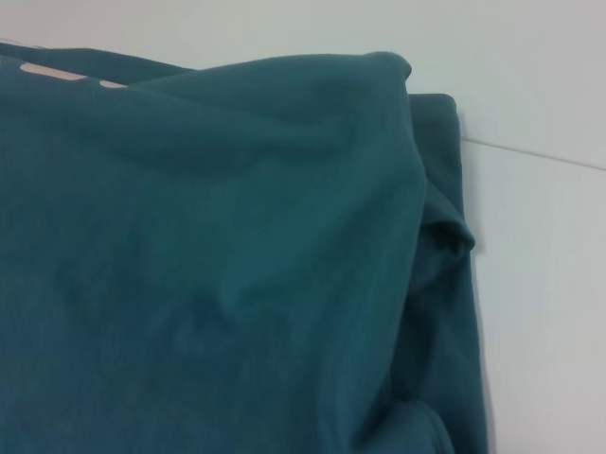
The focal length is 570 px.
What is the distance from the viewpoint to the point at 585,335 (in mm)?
248

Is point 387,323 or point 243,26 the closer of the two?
point 387,323

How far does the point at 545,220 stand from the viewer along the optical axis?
28.6cm

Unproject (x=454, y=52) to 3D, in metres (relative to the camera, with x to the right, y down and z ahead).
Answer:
(0.092, -0.112, 0.365)

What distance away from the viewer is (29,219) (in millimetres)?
247

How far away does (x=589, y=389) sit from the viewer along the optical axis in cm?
23.3

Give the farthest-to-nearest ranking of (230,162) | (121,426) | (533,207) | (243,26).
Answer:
(243,26) > (533,207) > (230,162) > (121,426)

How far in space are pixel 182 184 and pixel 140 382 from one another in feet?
0.271

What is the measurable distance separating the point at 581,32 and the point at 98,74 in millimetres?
310

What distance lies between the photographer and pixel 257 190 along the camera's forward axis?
0.786 feet

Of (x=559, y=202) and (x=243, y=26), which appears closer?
(x=559, y=202)

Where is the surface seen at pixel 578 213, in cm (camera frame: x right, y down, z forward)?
(13.5, -0.8, 29.0)

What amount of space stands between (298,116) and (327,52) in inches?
5.18

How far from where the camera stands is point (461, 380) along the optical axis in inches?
8.90

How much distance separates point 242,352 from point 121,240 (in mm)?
72

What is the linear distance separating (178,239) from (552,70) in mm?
260

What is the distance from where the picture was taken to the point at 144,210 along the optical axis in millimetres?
245

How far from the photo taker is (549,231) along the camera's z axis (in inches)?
11.09

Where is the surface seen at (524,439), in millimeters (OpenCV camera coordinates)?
(81, 80, 219)

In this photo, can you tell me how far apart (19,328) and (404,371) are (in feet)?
0.494

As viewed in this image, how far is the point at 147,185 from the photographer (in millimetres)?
248

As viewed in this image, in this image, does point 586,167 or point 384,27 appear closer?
point 586,167

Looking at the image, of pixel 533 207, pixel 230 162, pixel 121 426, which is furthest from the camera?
pixel 533 207
